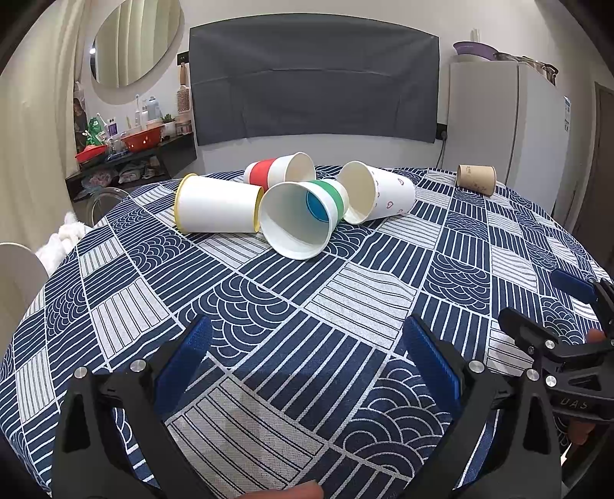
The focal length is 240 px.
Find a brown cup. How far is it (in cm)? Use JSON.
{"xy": [476, 178], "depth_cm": 39.2}
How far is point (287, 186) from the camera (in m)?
0.20
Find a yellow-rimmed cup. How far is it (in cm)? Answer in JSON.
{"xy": [219, 209], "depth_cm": 23.3}
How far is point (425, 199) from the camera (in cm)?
36.2
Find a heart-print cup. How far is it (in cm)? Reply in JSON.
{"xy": [378, 195], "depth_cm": 23.5}
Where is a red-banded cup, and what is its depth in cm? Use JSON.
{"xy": [278, 171], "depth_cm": 28.6}
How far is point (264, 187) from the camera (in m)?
0.31
